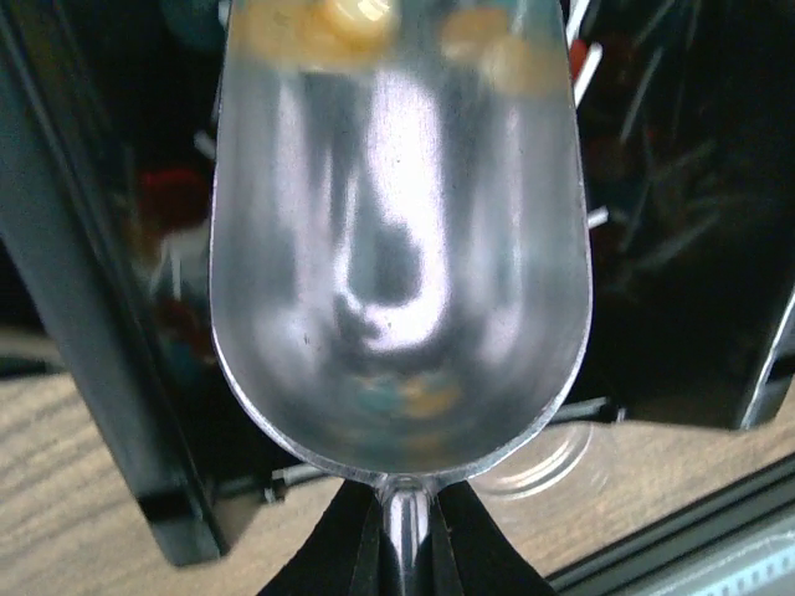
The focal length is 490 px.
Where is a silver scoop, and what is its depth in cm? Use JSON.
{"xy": [398, 248], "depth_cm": 8.6}
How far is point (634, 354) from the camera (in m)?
0.134
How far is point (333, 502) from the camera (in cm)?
7.4
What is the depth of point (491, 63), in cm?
8.7
